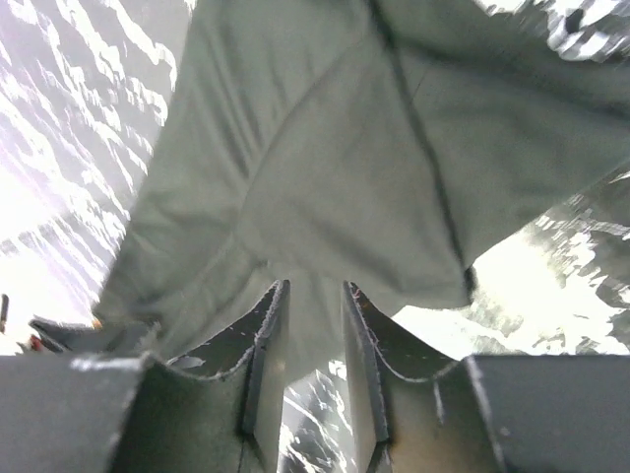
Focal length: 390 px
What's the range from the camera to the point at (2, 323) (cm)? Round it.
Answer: 37 cm
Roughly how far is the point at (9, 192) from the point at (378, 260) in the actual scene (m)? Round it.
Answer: 0.58 m
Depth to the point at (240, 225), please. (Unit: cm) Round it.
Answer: 30 cm
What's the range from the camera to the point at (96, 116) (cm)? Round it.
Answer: 35 cm
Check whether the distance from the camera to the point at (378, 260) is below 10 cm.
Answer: No
